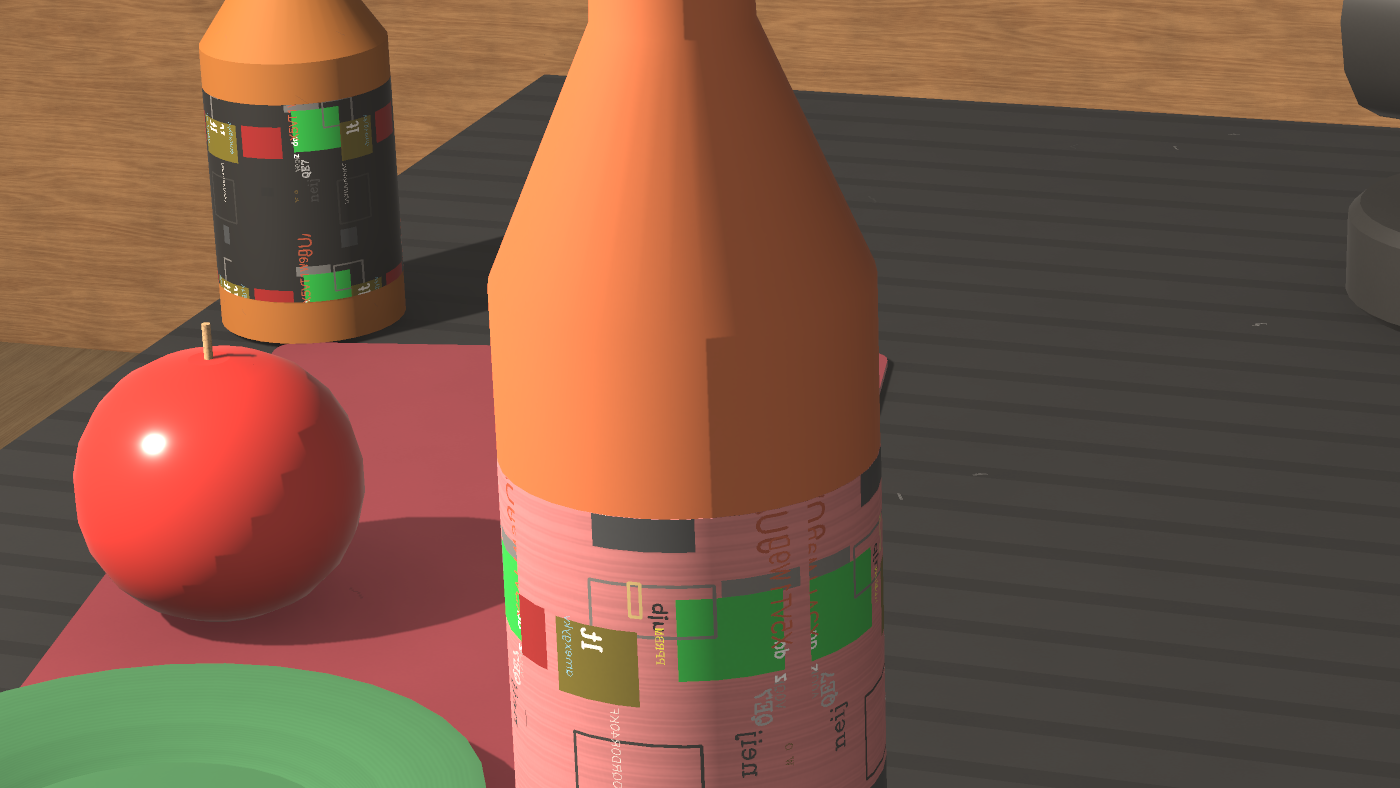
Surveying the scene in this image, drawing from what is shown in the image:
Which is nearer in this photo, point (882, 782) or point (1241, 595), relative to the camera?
point (882, 782)

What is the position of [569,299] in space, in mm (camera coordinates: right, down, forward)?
(-24, -18, 663)

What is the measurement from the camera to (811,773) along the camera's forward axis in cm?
69.5

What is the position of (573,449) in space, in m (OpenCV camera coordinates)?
(-0.024, 0.010, 0.670)

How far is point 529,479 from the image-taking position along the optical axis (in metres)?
0.68

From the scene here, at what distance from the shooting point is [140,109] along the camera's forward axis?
3.92 m

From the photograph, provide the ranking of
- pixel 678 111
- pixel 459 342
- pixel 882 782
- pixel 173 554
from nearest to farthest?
pixel 678 111
pixel 882 782
pixel 173 554
pixel 459 342

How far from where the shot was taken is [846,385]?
0.68 metres

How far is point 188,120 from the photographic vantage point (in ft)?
12.81

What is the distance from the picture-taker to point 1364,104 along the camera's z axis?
120.9 centimetres

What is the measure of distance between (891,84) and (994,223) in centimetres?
231.6

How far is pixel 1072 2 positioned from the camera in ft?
11.62

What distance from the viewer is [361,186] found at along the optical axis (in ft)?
3.98

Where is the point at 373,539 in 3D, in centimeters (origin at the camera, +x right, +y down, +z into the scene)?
(-9.7, 4.3, 105.6)

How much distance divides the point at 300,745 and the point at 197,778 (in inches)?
1.07

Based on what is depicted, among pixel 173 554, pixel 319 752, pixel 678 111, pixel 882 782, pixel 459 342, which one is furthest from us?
pixel 459 342

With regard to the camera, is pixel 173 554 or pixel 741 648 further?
pixel 173 554

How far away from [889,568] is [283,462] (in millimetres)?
182

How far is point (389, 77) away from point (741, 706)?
0.58m

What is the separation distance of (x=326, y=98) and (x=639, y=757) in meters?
0.55

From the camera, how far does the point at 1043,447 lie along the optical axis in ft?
3.65

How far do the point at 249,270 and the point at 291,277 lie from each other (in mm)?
16
